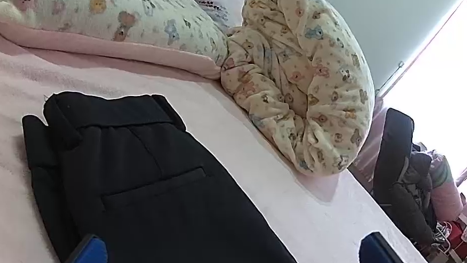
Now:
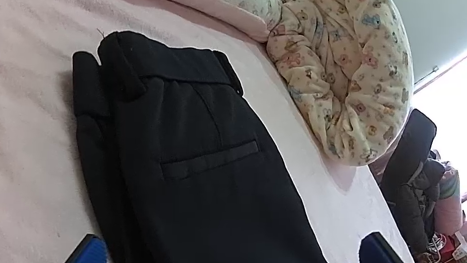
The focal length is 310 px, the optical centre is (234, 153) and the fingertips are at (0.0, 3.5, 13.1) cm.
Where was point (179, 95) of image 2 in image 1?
[116, 138]
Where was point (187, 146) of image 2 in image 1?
[127, 179]
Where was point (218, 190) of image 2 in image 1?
[163, 215]
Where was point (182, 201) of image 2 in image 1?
[126, 227]
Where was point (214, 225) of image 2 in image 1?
[162, 246]
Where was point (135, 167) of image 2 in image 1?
[79, 203]
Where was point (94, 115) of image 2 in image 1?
[45, 166]
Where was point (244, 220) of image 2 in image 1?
[195, 239]
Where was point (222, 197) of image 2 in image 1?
[169, 221]
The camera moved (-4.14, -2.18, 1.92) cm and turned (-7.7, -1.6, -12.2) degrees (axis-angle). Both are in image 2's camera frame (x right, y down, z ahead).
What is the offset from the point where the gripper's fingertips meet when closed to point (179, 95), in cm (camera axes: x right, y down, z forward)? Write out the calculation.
In image 1: (116, 138)
Lens distortion: too large to triangulate
Estimated depth ≈ 21.8 cm
Right of the camera = (x - centre x) · depth / focal length = (179 - 234) · 21.8 / 310 = -3.9 cm
Down from the camera = (y - centre y) · depth / focal length = (95 - 153) · 21.8 / 310 = -4.1 cm
Offset = (right, down, depth) - fingertips = (-3.9, -4.1, 21.8) - (0.0, 3.5, 13.1) = (-3.9, -7.6, 8.7) cm
Between the fingers? no
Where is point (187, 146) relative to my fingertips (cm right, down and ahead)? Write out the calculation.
In image 1: (127, 179)
Lens distortion: too large to triangulate
Estimated depth ≈ 20.3 cm
Right of the camera = (x - centre x) · depth / focal length = (187 - 234) · 20.3 / 310 = -3.1 cm
Down from the camera = (y - centre y) · depth / focal length = (146 - 153) · 20.3 / 310 = -0.5 cm
Offset = (right, down, depth) - fingertips = (-3.1, -0.5, 20.3) - (0.0, 3.5, 13.1) = (-3.1, -4.0, 7.2) cm
Between the fingers? no
